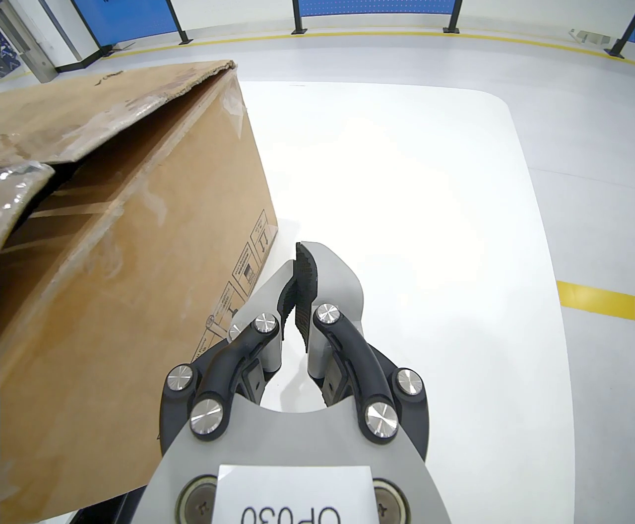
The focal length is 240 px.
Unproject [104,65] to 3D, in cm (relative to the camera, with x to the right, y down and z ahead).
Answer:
(-238.0, -240.9, 275.0)

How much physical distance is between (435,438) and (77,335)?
0.702 feet

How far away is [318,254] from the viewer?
0.106 m

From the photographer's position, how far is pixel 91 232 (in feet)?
0.276

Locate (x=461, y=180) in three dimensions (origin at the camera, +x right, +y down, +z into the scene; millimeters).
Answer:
(200, -96, 279)

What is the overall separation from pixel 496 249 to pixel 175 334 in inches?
11.36

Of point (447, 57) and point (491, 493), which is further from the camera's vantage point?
point (447, 57)

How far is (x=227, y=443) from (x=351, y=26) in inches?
121.48

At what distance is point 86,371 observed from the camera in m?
0.090

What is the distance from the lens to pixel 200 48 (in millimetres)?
2441

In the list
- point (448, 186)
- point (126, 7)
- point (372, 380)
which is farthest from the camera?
point (126, 7)

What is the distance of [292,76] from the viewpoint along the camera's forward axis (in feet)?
5.922

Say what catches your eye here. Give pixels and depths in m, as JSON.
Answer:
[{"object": "box wall", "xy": [150, 279], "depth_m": 0.114}]

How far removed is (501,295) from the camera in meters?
0.201

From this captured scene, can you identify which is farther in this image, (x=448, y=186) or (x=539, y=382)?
(x=448, y=186)

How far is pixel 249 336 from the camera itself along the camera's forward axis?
0.266ft

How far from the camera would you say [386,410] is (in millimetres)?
58

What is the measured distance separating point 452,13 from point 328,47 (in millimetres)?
1110
